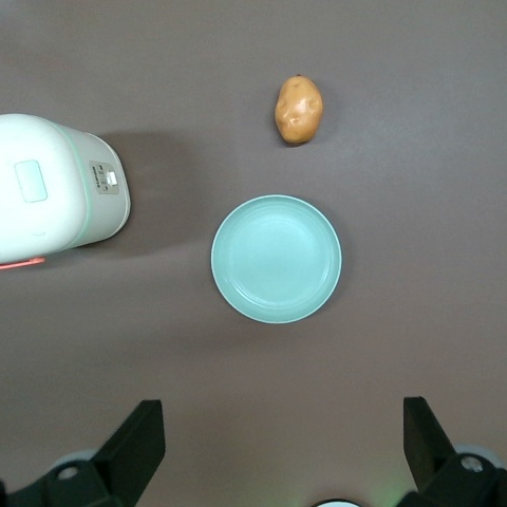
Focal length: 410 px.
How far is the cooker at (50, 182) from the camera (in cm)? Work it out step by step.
Actual size ≈ 15.5 cm
Endpoints: (50, 120), (50, 254)
Size in the image = 254 - 120 = 134 px
Depth = focal length × actual size / size in the image = 410 × 15.5 / 134 = 47.4 cm
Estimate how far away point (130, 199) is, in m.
0.630
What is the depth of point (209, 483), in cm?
69.8
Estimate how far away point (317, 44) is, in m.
0.603
